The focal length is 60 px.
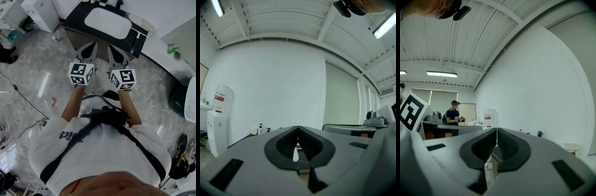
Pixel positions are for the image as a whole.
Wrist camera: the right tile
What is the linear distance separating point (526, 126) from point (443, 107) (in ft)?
12.702

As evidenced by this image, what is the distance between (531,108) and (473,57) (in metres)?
2.049

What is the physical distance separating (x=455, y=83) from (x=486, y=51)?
8.556 feet

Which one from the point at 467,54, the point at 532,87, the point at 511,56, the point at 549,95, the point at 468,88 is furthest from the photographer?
the point at 468,88

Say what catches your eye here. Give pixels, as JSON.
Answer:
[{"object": "person", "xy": [452, 113]}]

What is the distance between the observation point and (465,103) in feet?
10.176

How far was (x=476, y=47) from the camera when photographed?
1.236 m

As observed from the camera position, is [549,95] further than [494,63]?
No

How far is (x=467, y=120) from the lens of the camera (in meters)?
2.745

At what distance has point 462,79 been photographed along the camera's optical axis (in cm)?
259.1

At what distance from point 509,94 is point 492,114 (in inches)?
23.84

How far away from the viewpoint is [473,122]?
7.069 ft

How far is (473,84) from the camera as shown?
3.229 m

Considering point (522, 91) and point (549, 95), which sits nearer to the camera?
point (549, 95)

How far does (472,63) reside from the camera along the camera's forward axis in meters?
1.768

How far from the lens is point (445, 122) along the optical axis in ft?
6.123

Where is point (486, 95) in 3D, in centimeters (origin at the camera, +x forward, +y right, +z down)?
(199.8, -41.1, -7.4)

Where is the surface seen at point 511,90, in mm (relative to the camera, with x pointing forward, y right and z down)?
(1041, 243, -138)
